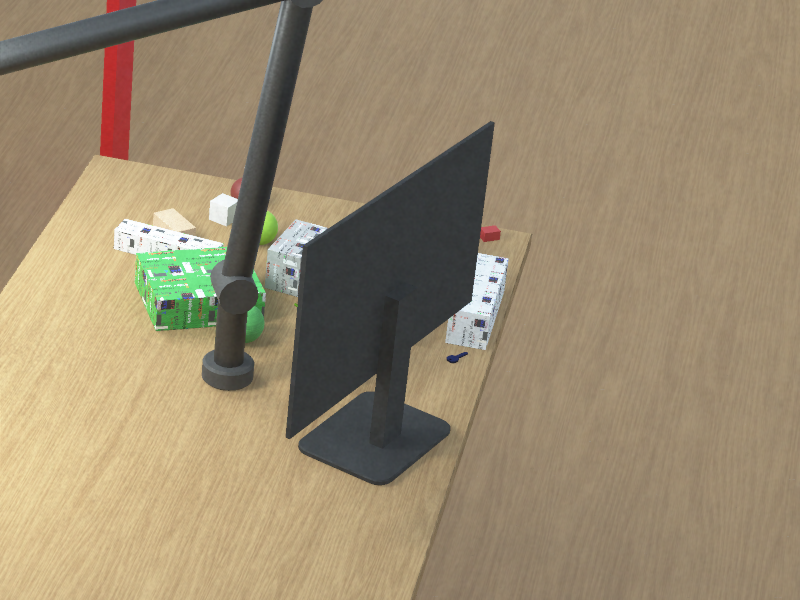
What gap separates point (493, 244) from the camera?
472.7cm

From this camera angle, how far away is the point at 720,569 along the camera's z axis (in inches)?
207.93

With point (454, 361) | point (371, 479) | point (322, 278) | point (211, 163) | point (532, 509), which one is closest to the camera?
point (322, 278)

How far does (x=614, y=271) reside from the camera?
6.305 meters

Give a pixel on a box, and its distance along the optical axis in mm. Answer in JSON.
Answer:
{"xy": [182, 287], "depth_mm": 4368}

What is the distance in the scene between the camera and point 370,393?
4234mm

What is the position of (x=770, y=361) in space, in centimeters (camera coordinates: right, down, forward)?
(85.3, 14.2, 601.1)

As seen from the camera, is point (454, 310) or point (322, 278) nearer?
point (322, 278)

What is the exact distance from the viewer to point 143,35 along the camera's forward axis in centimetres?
387.1

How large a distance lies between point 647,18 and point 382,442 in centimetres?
376.8

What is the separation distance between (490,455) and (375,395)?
1525mm

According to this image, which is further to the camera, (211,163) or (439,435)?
(211,163)

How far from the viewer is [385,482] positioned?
402.6 centimetres

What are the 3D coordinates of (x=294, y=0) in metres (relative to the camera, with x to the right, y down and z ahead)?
(-0.157, -0.446, 3.892)

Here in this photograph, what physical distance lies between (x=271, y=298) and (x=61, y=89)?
2.528 m

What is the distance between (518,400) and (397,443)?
5.462 feet

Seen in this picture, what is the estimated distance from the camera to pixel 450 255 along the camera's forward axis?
13.556 ft

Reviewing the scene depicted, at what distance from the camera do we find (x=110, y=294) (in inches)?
174.91
